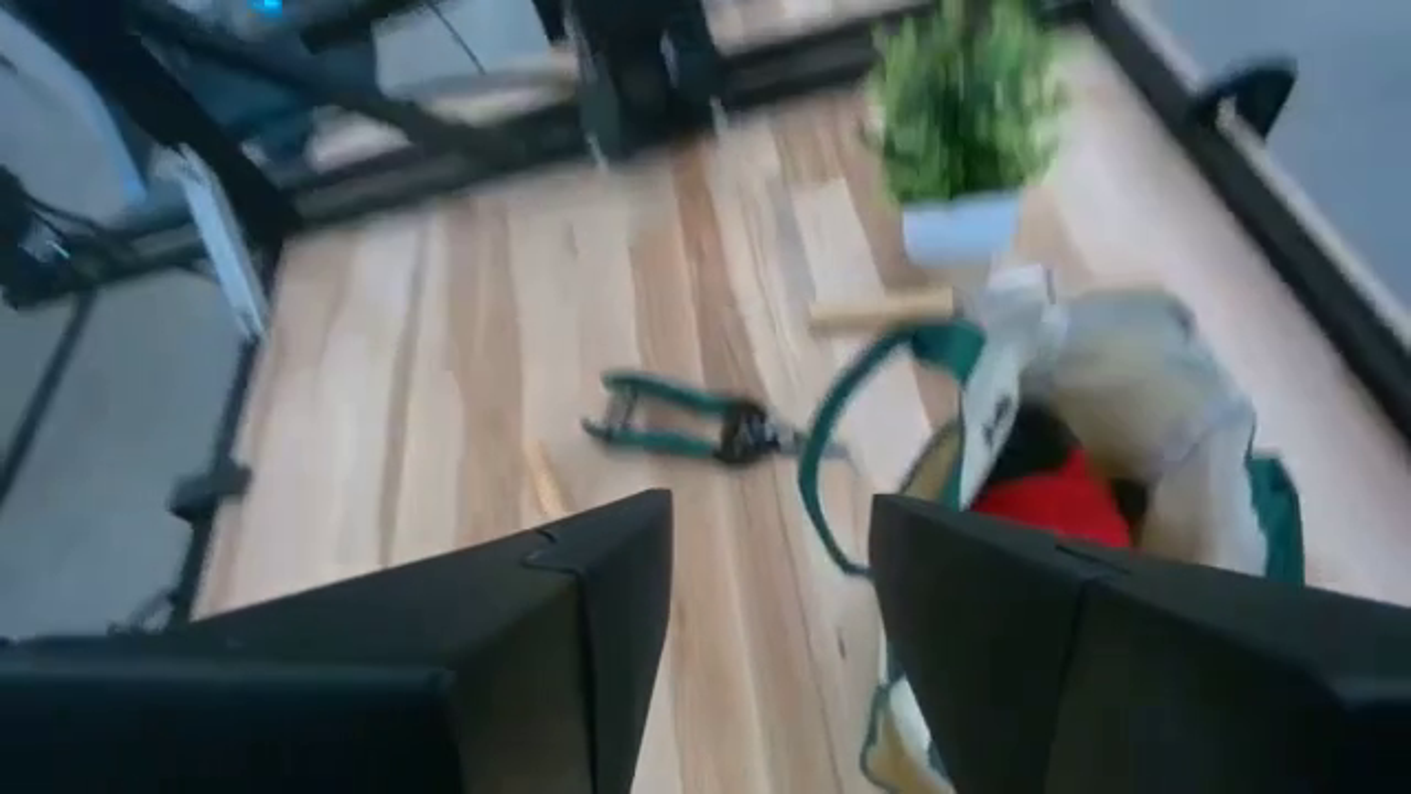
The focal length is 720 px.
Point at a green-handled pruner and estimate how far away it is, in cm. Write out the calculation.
Position in the image: (757, 437)
Endpoints: (688, 456), (701, 391)
Span in pixels = √((701 - 688)² + (456 - 391)²) = 66 px
Real span ≈ 4.4 cm
Distance from the camera = focal length · real span / span in pixels = 720 · 4.4 / 66 = 48.0 cm
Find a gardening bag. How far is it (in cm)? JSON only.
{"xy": [1099, 356], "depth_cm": 31.4}
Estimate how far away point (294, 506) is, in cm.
50.2
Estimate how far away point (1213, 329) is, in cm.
42.6
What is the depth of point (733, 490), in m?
0.439
